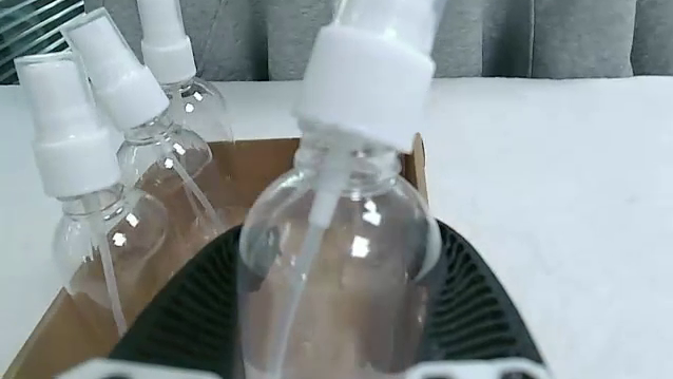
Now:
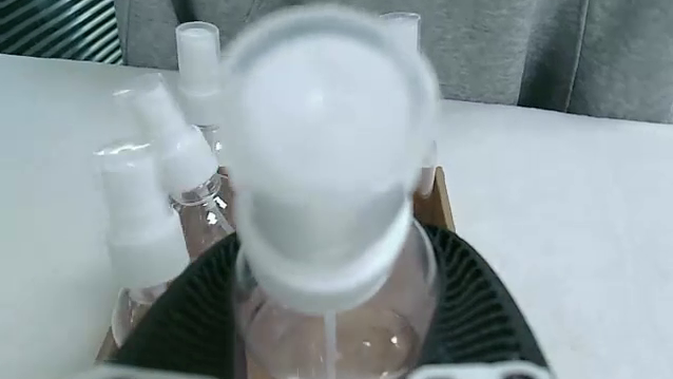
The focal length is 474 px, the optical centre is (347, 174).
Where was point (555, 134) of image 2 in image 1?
[521, 102]
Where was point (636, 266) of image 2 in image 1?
[608, 201]
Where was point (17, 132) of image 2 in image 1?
out of view
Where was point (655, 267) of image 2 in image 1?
[627, 201]
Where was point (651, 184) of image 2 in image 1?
[617, 133]
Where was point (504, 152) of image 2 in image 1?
[473, 121]
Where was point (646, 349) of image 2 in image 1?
[625, 270]
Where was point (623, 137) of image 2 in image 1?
[587, 98]
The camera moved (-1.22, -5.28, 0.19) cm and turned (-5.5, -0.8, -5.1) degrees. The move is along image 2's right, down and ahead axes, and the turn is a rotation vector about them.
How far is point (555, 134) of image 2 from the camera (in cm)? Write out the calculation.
Same point in image 1: (521, 102)
Lens distortion: small
Without the rotation = (521, 102) rotated by (5.5, 0.8, 5.1) degrees = (540, 71)
Disparity in y = 71 - 134 = -63 px
Pixels from centre = 71 - 174 = -103 px
Depth = (focal length * move down - pixels from centre * move ahead) / disparity = (474 * (-5.28) - (-103) * 0.19) / (-63) = (-2502.72 - (-19.57)) / (-63) = -2483.15 / (-63) = 39.4 cm
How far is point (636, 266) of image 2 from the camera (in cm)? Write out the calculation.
Same point in image 1: (608, 201)
Lens distortion: small
Without the rotation = (608, 201) rotated by (5.5, 0.8, 5.1) degrees = (614, 179)
Disparity in y = 179 - 266 = -87 px
Pixels from centre = 179 - 174 = 5 px
Depth = (focal length * move down - pixels from centre * move ahead) / disparity = (474 * (-5.28) - 5 * 0.19) / (-87) = (-2502.72 - 0.95) / (-87) = -2503.67 / (-87) = 28.8 cm
